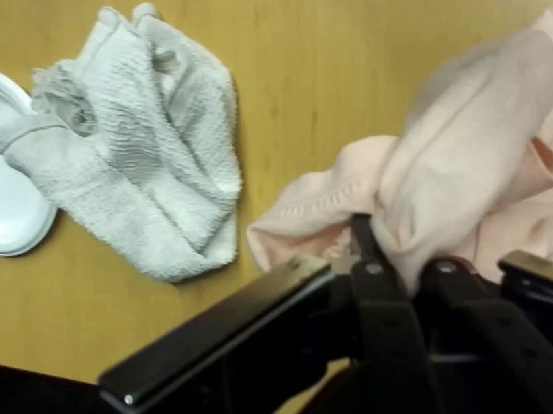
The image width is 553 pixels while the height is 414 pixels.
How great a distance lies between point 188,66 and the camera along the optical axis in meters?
0.351

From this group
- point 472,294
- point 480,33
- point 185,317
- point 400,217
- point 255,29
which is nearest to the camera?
point 472,294

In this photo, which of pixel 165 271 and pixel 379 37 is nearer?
pixel 379 37

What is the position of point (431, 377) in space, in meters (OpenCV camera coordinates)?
(0.025, 0.028, 0.080)

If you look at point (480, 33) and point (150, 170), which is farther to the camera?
point (150, 170)

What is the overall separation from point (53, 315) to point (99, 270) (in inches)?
3.11

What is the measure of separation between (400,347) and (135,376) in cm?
4.8

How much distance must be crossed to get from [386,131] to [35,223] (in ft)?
1.104

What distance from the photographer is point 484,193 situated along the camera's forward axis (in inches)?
5.55

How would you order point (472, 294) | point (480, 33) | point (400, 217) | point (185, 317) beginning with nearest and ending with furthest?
1. point (472, 294)
2. point (400, 217)
3. point (480, 33)
4. point (185, 317)

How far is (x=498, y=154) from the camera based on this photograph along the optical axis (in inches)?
5.66

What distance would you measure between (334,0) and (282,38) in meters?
0.045

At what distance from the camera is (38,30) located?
44.5 centimetres

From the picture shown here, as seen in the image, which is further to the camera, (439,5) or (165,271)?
(165,271)

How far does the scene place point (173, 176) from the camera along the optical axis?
0.379 m

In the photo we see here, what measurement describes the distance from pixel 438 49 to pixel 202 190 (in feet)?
0.619

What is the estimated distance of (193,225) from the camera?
381mm

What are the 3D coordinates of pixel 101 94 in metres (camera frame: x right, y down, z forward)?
(-0.125, -0.081, 0.358)

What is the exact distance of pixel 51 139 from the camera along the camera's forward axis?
380 mm

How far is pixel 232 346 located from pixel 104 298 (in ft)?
1.300

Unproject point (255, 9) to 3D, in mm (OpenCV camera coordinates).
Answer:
(-15, -145, 358)

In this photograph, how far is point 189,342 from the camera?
3.92 inches

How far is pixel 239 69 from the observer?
37.0cm
